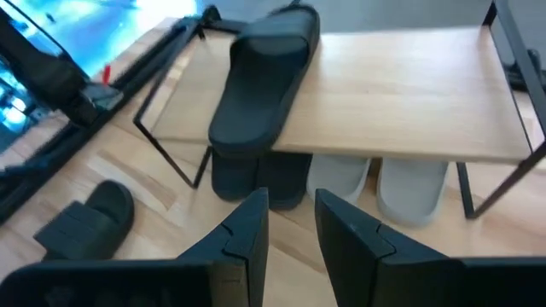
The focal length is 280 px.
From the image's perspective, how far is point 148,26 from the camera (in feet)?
2.72

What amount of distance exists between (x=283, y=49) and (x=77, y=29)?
325.2 cm

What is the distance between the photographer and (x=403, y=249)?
0.06 m

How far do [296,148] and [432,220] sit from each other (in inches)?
8.70

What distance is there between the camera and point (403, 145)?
10.54 inches

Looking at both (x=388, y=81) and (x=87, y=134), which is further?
(x=87, y=134)

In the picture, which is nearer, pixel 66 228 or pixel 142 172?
pixel 66 228

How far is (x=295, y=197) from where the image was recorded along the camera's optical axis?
41.1cm

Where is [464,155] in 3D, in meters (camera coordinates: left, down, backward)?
(-0.177, 0.003, -0.253)

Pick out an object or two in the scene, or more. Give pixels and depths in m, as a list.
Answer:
- top stand dark slides (263, 89): 0.318 m

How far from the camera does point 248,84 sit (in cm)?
32.7

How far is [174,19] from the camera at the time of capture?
32.26 inches

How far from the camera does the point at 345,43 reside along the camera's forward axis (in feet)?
1.19

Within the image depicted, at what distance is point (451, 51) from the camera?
0.33m

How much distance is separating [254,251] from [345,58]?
1.075 ft

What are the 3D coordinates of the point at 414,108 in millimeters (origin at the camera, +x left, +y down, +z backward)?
(-148, -46, -288)

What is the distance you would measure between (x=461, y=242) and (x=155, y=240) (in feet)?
1.41

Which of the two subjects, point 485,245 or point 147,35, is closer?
point 485,245
